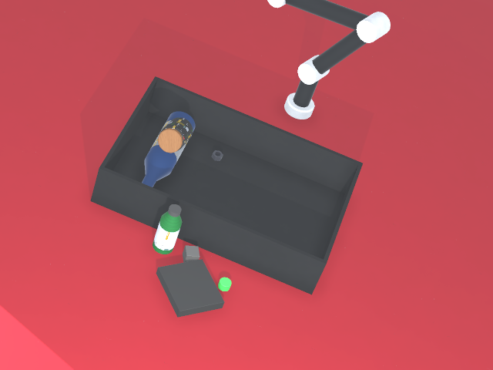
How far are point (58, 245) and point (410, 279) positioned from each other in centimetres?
91.0

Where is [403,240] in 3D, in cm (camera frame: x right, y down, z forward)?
(41.7, 14.9, 334.3)

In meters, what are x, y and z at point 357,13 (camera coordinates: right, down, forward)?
(0.292, -0.452, 3.315)

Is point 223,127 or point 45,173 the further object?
point 223,127

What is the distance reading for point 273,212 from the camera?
129.32 inches

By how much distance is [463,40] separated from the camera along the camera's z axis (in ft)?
13.325

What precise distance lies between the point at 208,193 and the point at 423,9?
4.077ft

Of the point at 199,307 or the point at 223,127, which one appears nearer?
the point at 199,307

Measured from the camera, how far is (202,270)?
3.050m

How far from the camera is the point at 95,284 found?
9.731 ft

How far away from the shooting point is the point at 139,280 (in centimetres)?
301.0

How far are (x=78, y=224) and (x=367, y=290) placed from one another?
2.445 ft

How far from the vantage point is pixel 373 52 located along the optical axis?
3.887m

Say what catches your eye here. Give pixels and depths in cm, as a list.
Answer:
- cube (190, 253): 306.6 cm
- box (189, 287): 300.2 cm

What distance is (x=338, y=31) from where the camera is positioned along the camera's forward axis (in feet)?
12.852

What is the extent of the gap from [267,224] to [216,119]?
33.4 cm

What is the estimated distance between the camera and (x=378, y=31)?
326.2cm

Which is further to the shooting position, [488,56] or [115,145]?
[488,56]
